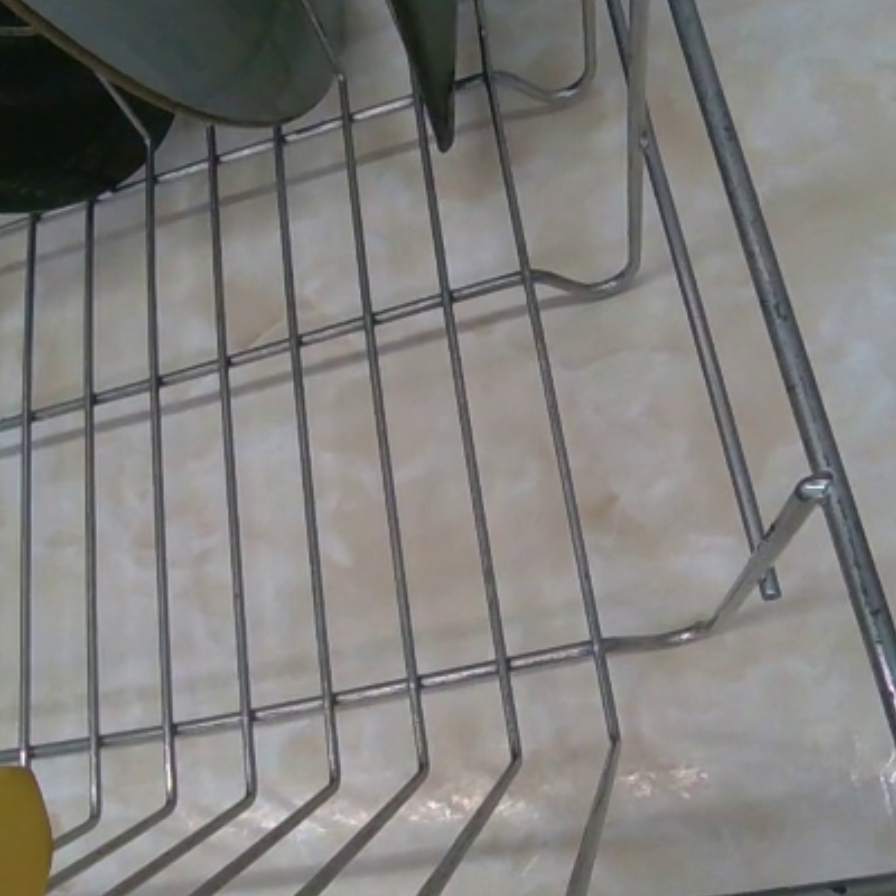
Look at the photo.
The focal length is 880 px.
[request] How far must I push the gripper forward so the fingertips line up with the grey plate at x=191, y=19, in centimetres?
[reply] 21.3 cm
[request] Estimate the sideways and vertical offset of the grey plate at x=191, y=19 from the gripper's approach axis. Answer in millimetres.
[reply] 80 mm left, 82 mm up
